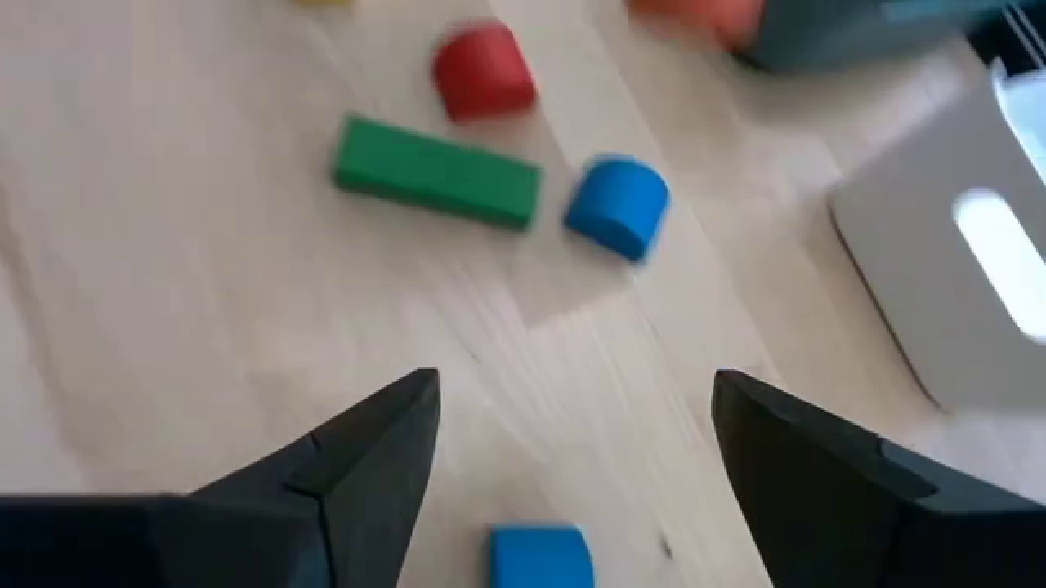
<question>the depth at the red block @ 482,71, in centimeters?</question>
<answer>Depth: 20.1 cm.</answer>
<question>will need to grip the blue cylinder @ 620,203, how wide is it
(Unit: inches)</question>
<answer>About 1.4 in, judging by the image.</answer>
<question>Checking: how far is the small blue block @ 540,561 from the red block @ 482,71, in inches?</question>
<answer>Straight line: 6.8 in.</answer>
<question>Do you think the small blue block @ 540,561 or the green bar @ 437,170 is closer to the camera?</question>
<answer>The small blue block, it seems.</answer>
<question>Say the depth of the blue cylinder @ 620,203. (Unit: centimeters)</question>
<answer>The depth is 20.0 cm.</answer>
